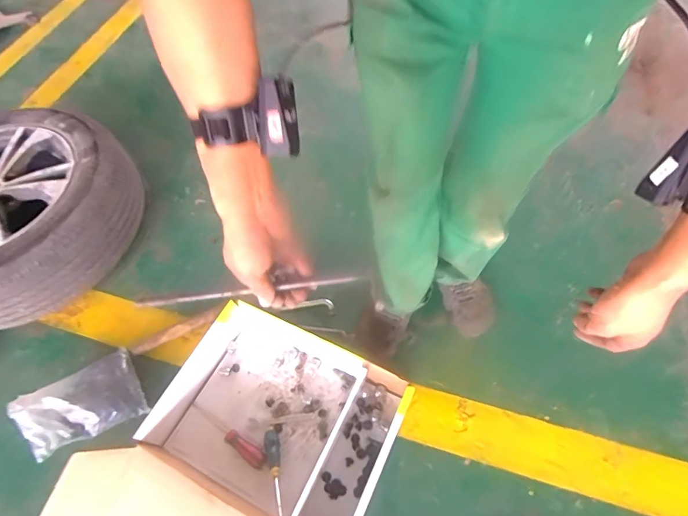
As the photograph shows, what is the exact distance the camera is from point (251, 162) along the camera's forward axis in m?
0.406

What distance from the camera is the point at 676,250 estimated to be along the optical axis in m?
0.369

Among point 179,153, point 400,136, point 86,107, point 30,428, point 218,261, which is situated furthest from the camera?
point 86,107

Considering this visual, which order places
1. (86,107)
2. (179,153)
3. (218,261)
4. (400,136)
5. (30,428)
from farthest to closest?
(86,107), (179,153), (218,261), (30,428), (400,136)

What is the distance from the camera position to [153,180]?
1276 mm

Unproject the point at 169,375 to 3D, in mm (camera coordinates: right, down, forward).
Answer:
(-399, 269, 945)

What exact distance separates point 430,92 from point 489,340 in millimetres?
635

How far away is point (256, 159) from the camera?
0.410 metres

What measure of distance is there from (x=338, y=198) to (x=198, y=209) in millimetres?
412

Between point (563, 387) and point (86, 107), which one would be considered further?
point (86, 107)

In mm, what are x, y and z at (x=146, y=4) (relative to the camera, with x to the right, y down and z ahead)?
(-160, -206, 335)

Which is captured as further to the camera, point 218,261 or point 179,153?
point 179,153

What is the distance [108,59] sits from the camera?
1.658 m

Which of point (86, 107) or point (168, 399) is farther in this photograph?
point (86, 107)

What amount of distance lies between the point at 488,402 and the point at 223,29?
851 millimetres

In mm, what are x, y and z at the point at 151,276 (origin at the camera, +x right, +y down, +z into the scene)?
(-508, 50, 1089)

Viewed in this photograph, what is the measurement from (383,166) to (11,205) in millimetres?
971

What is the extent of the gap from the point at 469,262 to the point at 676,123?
970 millimetres

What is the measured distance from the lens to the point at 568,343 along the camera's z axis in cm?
93.5

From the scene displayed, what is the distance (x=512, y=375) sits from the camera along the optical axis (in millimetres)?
918

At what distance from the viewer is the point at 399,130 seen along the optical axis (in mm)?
564

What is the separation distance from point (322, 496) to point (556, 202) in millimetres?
957

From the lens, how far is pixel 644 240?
3.516ft
